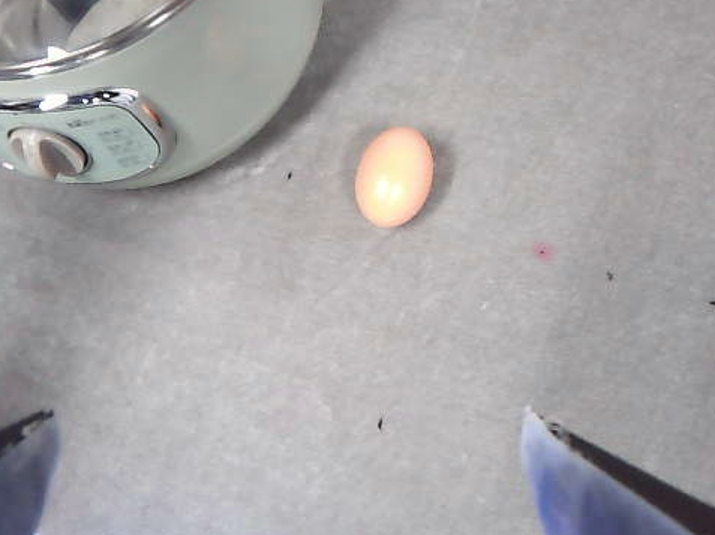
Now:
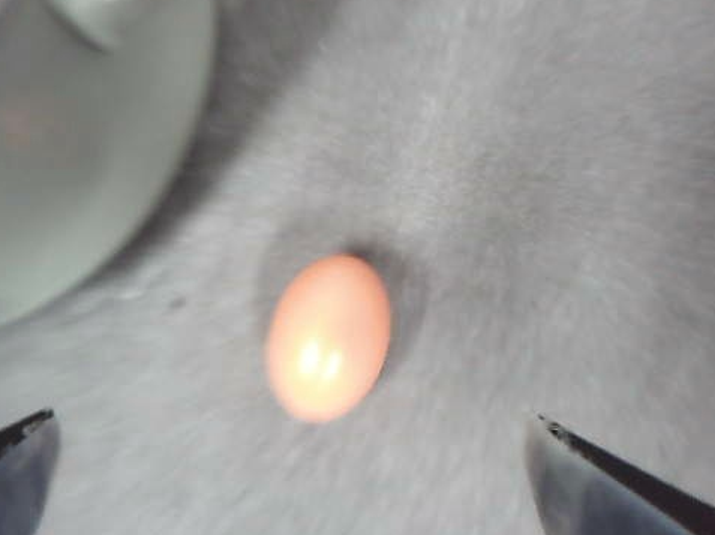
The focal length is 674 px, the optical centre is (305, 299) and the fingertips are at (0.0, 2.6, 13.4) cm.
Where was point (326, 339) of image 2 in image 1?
[392, 175]
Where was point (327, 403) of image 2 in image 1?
[391, 214]
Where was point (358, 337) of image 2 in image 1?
[413, 176]
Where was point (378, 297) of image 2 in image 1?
[426, 154]
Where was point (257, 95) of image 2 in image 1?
[343, 50]
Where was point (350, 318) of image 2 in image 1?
[407, 164]
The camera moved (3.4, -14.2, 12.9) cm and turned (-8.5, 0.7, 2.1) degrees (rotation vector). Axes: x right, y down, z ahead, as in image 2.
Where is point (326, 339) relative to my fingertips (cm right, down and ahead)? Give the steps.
In image 1: (392, 175)
Lens distortion: small
With the camera's turn undone = (392, 175) rotated by (8.5, -0.7, -2.1) degrees = (380, 65)
Parallax in y = 65 − 339 = -274 px
Pixels from centre = 65 − 299 = -234 px
Depth = (focal length × move down − pixels from centre × move ahead) ÷ parallax = (674 × (-14.2) − (-234) × 12.9) ÷ (-274) = (-9570.8 − (-3018.6)) ÷ (-274) = -6552.2 ÷ (-274) = 23.9 cm
Right of the camera = (x − centre x) × depth ÷ focal length = (326 − 305) × 23.9 ÷ 674 = 0.7 cm
Down from the camera = (y − centre y) × depth ÷ focal length = (339 − 299) × 23.9 ÷ 674 = 1.4 cm
Offset = (right, down, depth) − fingertips = (0.7, 1.4, 23.9) − (0.0, 2.6, 13.4) = (0.7, -1.2, 10.5) cm
Would the fingertips close on that exact spot? no
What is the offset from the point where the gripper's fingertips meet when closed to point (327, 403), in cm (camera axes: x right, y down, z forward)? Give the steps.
In image 1: (391, 214)
Lens distortion: small
With the camera's turn undone = (391, 214) rotated by (8.5, -0.7, -2.1) degrees = (380, 107)
Parallax in y = 107 − 403 = -296 px
Pixels from centre = 107 − 299 = -192 px
Depth = (focal length × move down − pixels from centre × move ahead) ÷ parallax = (674 × (-14.2) − (-192) × 12.9) ÷ (-296) = (-9570.8 − (-2476.8)) ÷ (-296) = -7094 ÷ (-296) = 24.0 cm
Right of the camera = (x − centre x) × depth ÷ focal length = (327 − 305) × 24.0 ÷ 674 = 0.8 cm
Down from the camera = (y − centre y) × depth ÷ focal length = (403 − 299) × 24.0 ÷ 674 = 3.7 cm
Offset = (right, down, depth) − fingertips = (0.8, 3.7, 24.0) − (0.0, 2.6, 13.4) = (0.8, 1.1, 10.6) cm
Would the fingertips close on that exact spot? no
